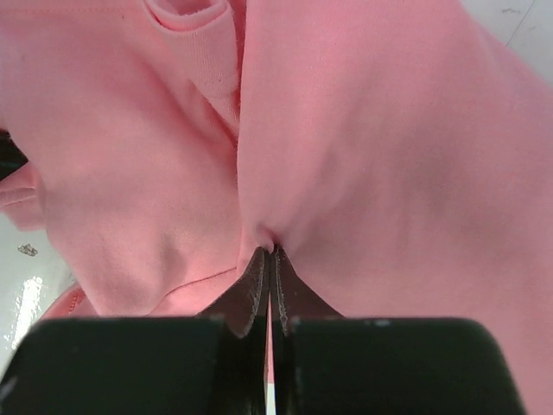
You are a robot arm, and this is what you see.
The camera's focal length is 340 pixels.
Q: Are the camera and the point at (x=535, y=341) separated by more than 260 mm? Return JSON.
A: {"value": false}
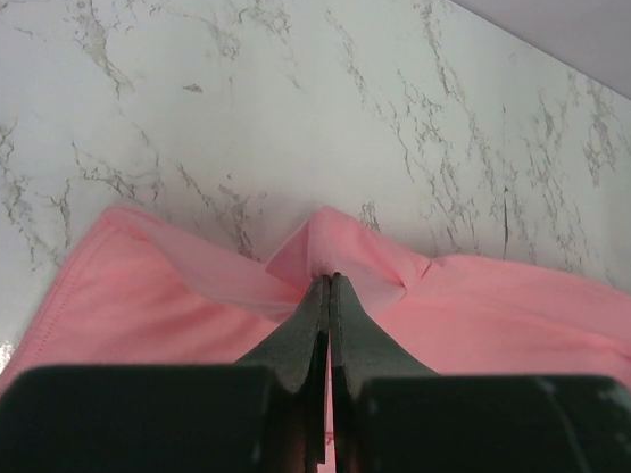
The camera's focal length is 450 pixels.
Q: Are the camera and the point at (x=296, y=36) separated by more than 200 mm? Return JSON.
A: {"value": true}
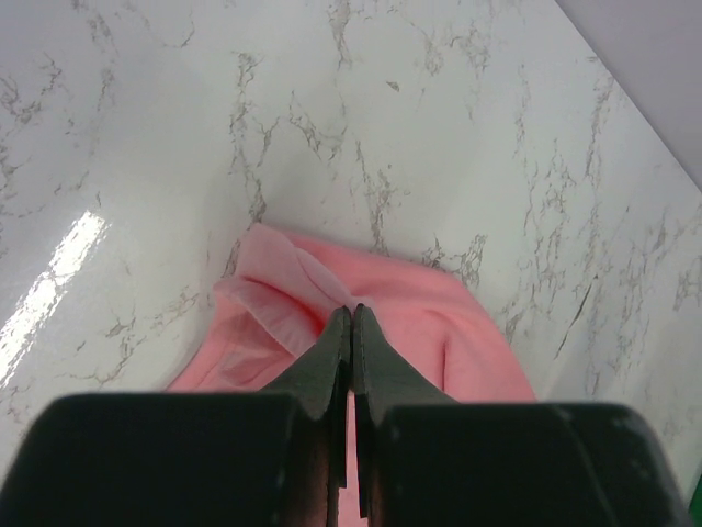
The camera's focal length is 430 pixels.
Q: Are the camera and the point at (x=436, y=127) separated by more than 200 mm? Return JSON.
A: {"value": true}
